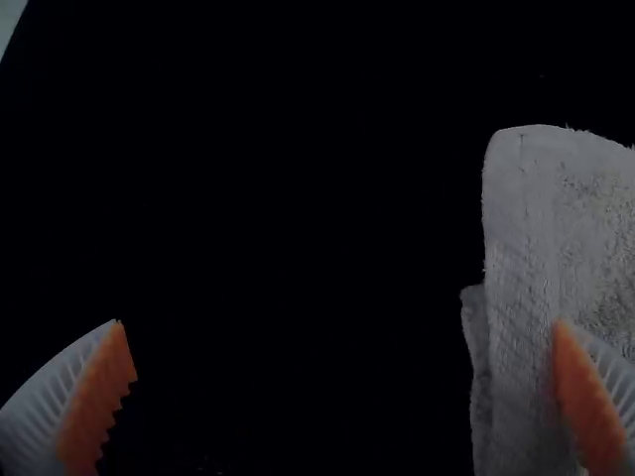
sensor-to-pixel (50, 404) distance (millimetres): 91
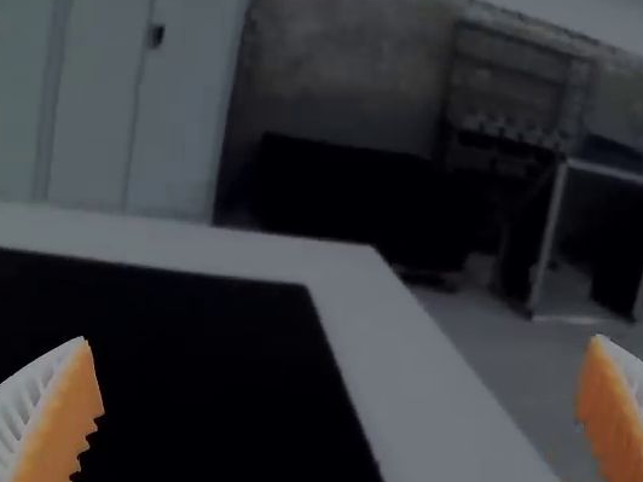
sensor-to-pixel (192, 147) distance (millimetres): 3512
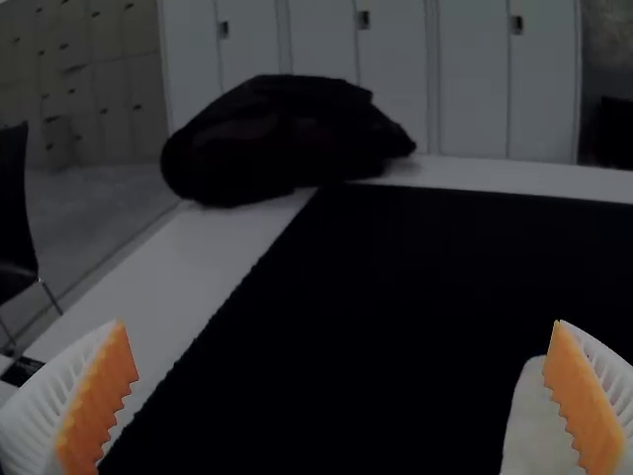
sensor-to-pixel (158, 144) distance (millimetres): 3927
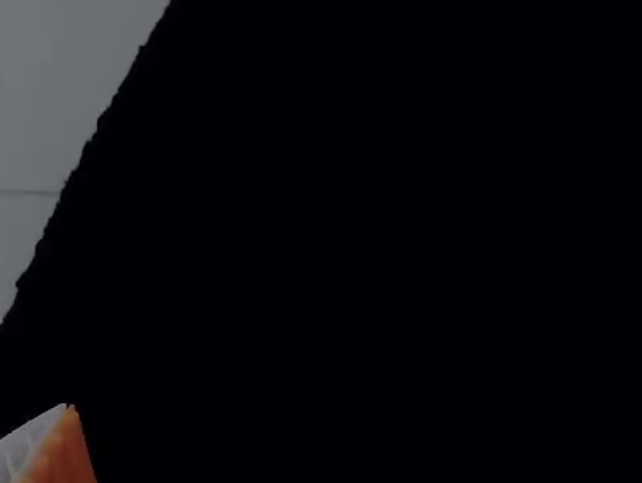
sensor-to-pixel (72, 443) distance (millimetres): 121
